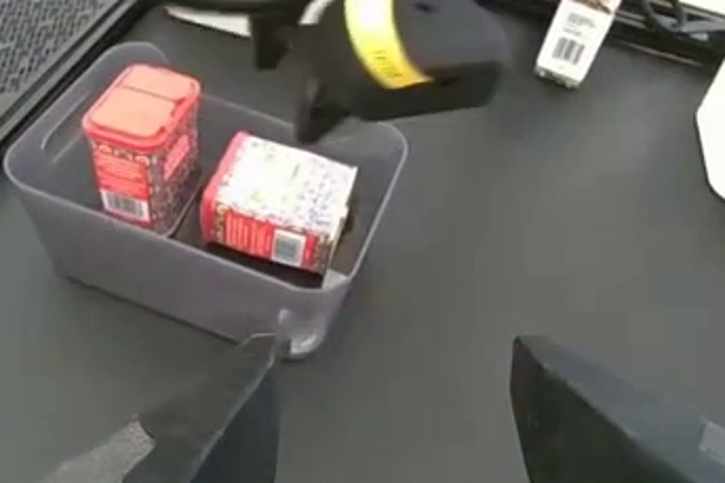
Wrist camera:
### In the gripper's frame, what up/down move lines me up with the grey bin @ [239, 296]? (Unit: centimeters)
down by 8.9

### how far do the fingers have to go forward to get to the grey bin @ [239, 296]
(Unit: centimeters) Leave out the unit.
24.1

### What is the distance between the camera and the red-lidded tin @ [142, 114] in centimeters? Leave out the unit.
38.1

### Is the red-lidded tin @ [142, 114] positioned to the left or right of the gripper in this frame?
left

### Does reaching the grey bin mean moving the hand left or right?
left

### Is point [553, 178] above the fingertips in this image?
yes

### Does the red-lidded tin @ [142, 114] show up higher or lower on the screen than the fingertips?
higher

